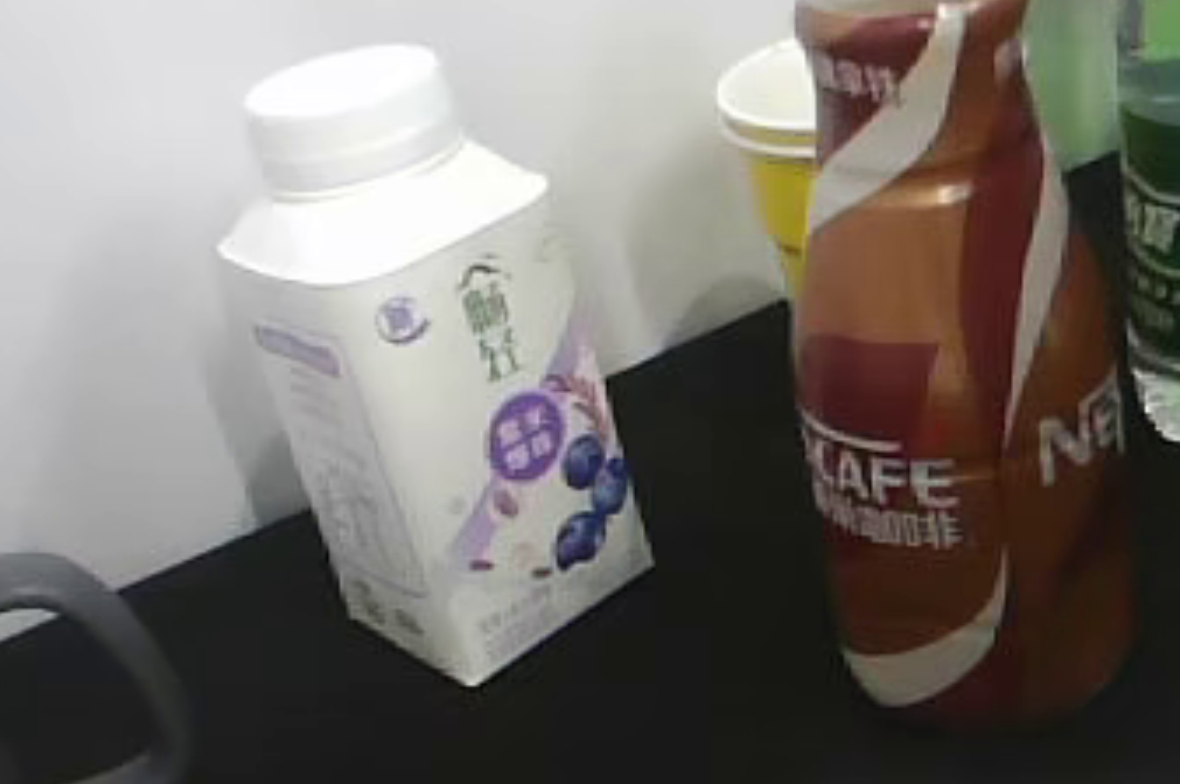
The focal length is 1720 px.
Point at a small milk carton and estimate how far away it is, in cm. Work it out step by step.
Location: (432, 365)
Edges: (312, 61), (545, 639)
Size in the image = √((545 − 312)² + (639 − 61)²) = 623 px
Actual size ≈ 12.4 cm
Depth = focal length × actual size ÷ size in the image = 1720 × 12.4 ÷ 623 = 34.2 cm
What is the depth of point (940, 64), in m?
0.265
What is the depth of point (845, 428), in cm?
29.2
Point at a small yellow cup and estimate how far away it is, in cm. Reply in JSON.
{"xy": [775, 120], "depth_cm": 39.0}
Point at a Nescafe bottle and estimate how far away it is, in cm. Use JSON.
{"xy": [950, 313], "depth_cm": 27.9}
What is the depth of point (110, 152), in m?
0.382
